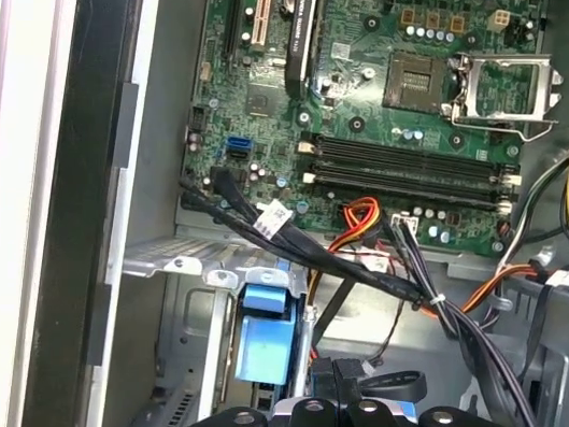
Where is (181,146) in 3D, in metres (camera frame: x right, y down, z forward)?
(-0.072, -0.047, 0.302)

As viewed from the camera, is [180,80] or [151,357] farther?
[151,357]

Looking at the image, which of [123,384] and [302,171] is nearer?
[123,384]

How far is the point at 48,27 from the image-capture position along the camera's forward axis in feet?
0.512

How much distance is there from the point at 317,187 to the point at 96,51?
0.184 meters

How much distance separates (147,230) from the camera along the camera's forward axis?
10.36 inches

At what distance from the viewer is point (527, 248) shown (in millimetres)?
318

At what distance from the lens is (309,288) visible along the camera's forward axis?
0.863 feet

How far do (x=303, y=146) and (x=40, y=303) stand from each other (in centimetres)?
18.5

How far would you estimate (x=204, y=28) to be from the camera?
310 millimetres

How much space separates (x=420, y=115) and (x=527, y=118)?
72 mm

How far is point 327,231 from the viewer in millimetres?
313

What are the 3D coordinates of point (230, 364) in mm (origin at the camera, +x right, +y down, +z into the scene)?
(-22, 63, 179)

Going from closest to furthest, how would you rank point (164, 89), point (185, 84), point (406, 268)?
1. point (164, 89)
2. point (406, 268)
3. point (185, 84)

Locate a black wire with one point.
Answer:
(394, 385)

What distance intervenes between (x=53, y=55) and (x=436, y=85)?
0.247 m

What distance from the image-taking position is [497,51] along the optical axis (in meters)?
0.305

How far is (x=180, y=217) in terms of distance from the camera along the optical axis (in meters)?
0.322
